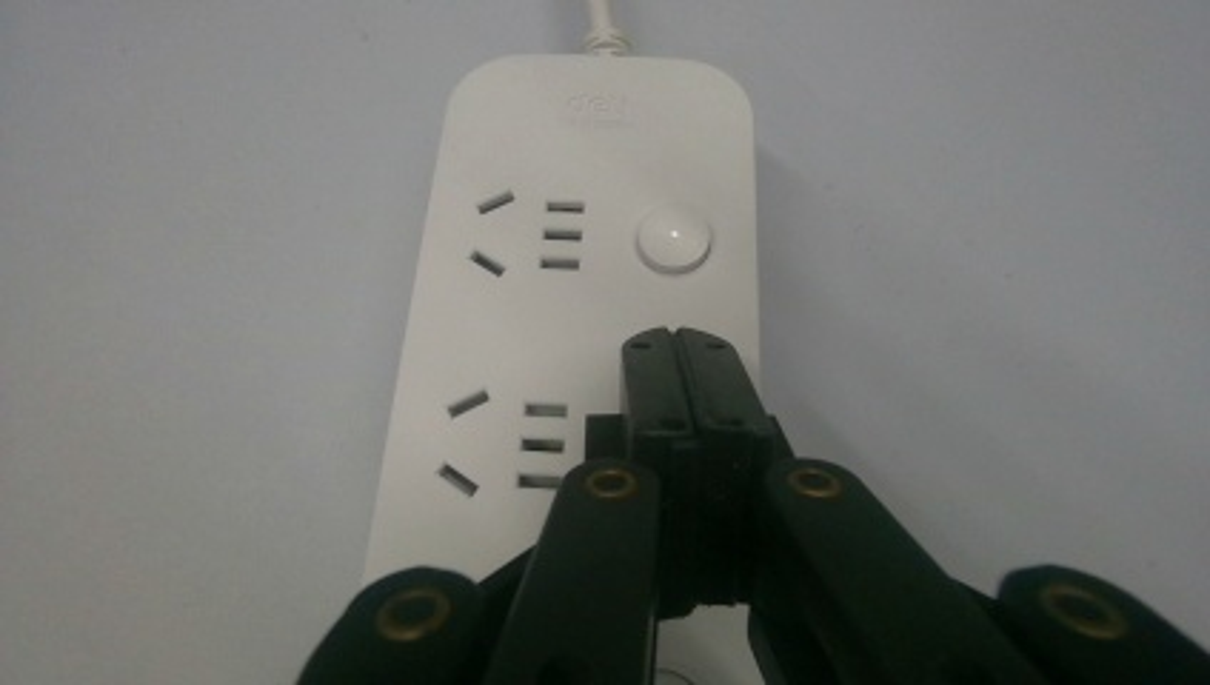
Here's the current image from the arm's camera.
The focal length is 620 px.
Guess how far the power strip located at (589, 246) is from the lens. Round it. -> 0.12m.
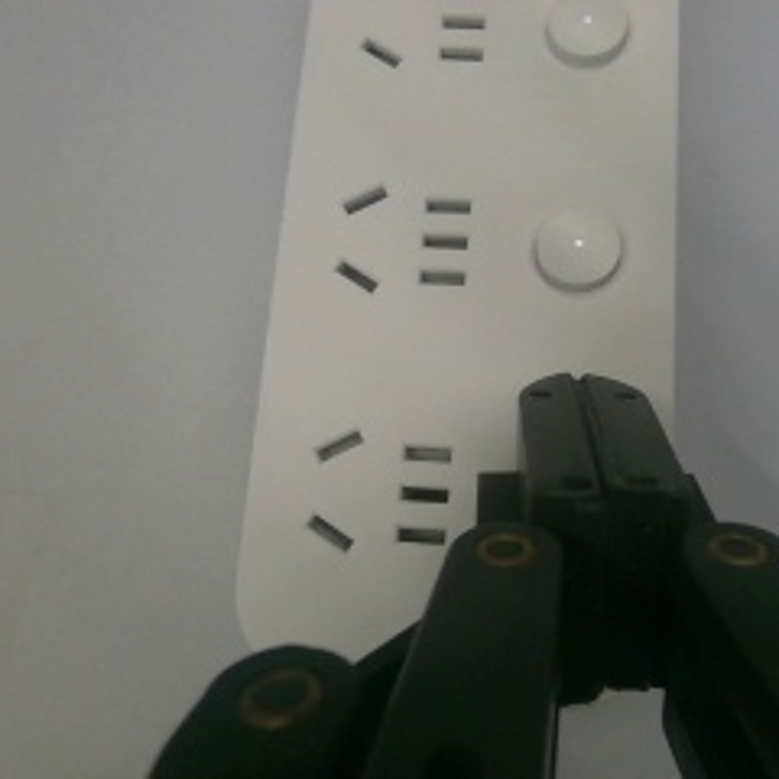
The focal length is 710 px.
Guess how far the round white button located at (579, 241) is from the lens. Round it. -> 0.11m.
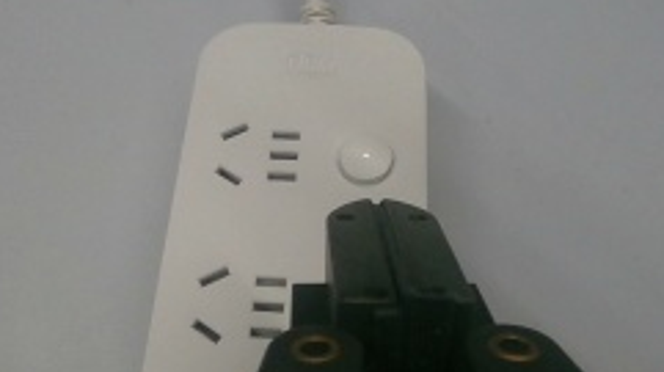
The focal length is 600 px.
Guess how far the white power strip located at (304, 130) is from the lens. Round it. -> 0.16m.
